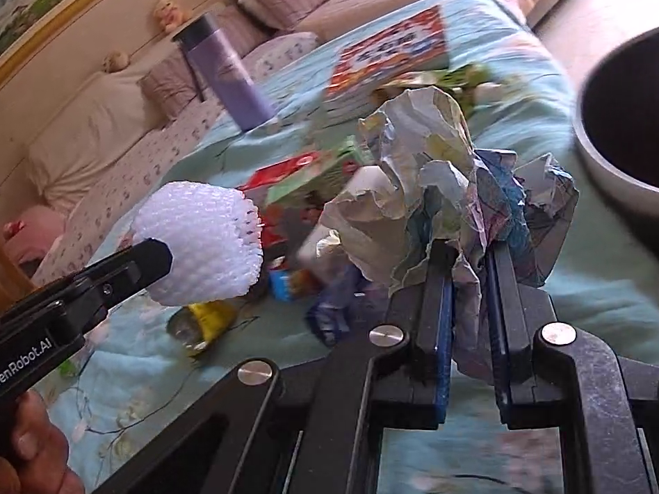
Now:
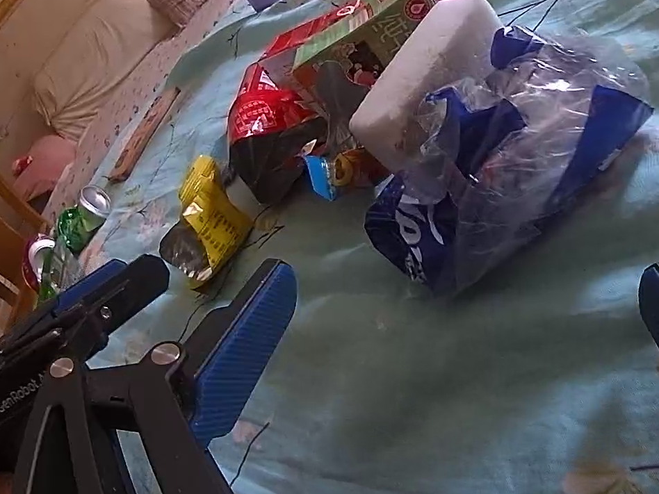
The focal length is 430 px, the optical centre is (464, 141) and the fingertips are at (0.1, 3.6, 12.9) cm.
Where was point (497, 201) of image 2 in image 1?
[375, 309]
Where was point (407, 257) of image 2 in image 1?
[326, 337]
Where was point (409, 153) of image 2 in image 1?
[333, 276]
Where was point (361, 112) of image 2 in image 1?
[304, 249]
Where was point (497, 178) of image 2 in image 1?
[375, 295]
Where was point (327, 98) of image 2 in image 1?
[288, 230]
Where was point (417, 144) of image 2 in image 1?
[339, 270]
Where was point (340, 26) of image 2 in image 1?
[300, 174]
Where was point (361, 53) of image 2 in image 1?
[314, 197]
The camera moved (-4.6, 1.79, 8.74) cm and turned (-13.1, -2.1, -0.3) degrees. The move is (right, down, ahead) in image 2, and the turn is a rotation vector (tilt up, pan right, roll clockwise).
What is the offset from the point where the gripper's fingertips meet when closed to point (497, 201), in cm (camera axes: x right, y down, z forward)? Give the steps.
Match in image 1: (375, 309)
Lens distortion: too large to triangulate
Estimated depth ≈ 12.4 cm
Right of the camera = (x − centre x) × depth / focal length = (497 − 464) × 12.4 / 430 = 1.0 cm
Down from the camera = (y − centre y) × depth / focal length = (201 − 141) × 12.4 / 430 = 1.7 cm
Offset = (right, down, depth) − fingertips = (1.0, 1.7, 12.4) − (0.1, 3.6, 12.9) = (0.9, -1.9, -0.5) cm
Between the fingers? no
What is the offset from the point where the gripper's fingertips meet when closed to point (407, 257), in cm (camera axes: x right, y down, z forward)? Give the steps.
Match in image 1: (326, 337)
Lens distortion: too large to triangulate
Estimated depth ≈ 13.5 cm
Right of the camera ≈ -1.9 cm
Down from the camera ≈ 3.8 cm
Offset = (right, down, depth) − fingertips = (-1.9, 3.8, 13.5) − (0.1, 3.6, 12.9) = (-2.0, 0.2, 0.6) cm
Between the fingers? maybe
